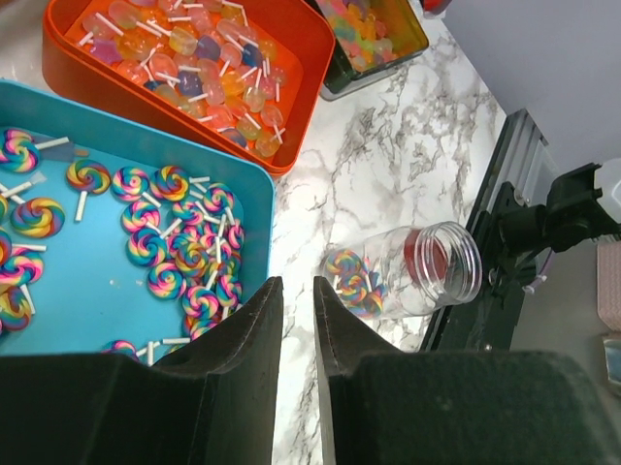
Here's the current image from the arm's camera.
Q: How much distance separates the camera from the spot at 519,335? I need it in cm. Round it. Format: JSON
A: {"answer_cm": 54}
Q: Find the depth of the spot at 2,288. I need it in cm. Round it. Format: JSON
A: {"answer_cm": 21}
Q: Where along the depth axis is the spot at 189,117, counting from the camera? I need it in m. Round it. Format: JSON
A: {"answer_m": 0.26}
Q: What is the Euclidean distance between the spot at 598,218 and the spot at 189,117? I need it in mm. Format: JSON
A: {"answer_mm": 464}
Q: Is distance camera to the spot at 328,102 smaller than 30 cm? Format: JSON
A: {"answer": false}
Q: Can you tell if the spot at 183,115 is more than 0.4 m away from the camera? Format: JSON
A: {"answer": false}
